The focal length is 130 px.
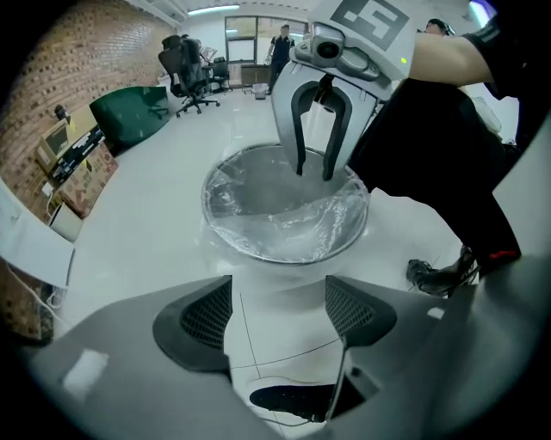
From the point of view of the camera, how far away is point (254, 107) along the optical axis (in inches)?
56.78

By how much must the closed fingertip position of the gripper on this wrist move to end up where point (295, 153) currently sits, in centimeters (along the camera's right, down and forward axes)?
(1.1, -11.7, 1.4)

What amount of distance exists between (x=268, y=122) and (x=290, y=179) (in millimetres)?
1155

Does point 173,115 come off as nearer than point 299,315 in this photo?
No

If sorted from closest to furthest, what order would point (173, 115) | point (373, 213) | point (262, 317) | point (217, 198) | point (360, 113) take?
point (360, 113)
point (217, 198)
point (262, 317)
point (373, 213)
point (173, 115)

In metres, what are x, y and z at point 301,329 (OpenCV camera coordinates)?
(0.071, 0.329, 0.301)

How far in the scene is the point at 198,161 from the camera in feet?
2.278

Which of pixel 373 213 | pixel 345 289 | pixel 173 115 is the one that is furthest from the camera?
pixel 173 115

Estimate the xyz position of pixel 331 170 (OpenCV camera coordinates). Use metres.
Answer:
(0.057, -0.047, 0.125)

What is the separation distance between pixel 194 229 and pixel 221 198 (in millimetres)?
351

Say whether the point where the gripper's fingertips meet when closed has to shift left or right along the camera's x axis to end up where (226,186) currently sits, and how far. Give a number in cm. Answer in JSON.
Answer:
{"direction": "left", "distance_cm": 9.4}

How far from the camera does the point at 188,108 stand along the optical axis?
1.558 meters

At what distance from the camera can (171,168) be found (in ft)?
2.157

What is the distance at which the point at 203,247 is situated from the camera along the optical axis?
41.4 centimetres

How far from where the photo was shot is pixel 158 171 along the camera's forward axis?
25.16 inches

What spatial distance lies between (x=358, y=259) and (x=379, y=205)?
1.182 ft

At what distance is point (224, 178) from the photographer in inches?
8.16

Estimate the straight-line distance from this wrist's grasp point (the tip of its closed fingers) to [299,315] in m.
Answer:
0.327

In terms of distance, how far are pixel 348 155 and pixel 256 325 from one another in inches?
17.20

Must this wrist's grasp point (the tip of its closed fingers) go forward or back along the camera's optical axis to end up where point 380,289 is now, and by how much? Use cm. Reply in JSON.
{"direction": "back", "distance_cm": 5.9}

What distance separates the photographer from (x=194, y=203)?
1.696 feet

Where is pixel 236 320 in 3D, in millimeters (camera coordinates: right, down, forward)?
(-116, 301, 303)

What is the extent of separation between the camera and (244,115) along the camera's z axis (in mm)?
1223

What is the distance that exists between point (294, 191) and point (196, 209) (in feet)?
1.405

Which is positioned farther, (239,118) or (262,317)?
(239,118)

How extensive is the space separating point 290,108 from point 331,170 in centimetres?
7.4
